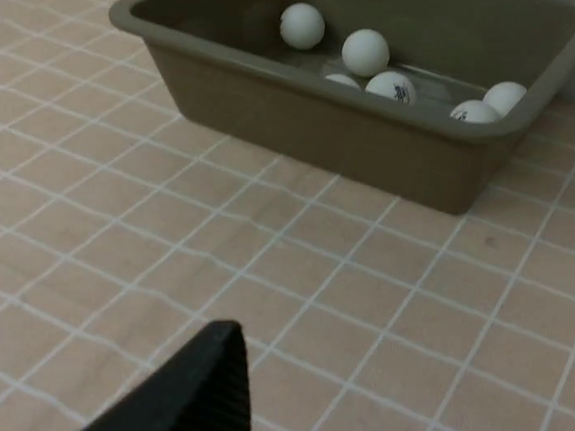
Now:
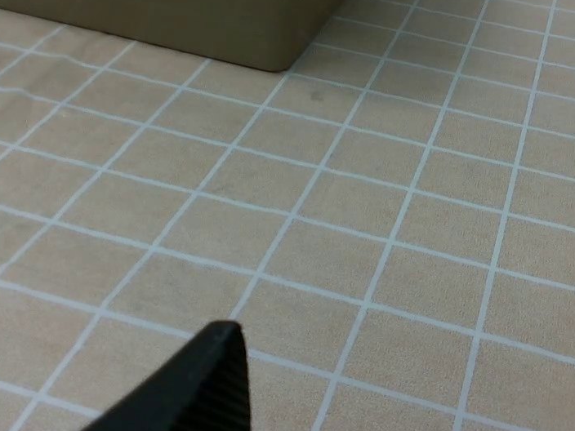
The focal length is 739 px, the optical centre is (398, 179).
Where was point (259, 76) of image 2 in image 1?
[440, 217]
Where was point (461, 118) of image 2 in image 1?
out of view
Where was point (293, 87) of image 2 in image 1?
[470, 231]
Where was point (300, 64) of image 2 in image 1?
[476, 206]
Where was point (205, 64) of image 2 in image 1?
[395, 202]
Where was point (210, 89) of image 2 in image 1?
[399, 228]
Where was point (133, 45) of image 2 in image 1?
[337, 178]
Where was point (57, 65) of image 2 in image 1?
[275, 195]
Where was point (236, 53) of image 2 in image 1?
[423, 196]
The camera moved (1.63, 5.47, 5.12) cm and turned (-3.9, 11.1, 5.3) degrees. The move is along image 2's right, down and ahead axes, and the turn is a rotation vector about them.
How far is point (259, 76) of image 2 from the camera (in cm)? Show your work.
In image 1: (440, 217)
Lens distortion: small
Corrected for the turn = (440, 217) rotated by (3.9, -11.1, -5.3) degrees = (297, 169)
Shift in y = 169 - 76 = 93 px
Pixels from centre = 169 - 179 = -10 px
Depth = (focal length · move down - pixels from centre · move ahead) / shift = (739 · 5.47 - (-10) · 5.12) / 93 = (4042.33 - (-51.2)) / 93 = 4093.53 / 93 = 44.0 cm
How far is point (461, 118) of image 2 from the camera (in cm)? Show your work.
In image 1: out of view, so can't triangulate
Depth by eye ≈ 42.6 cm
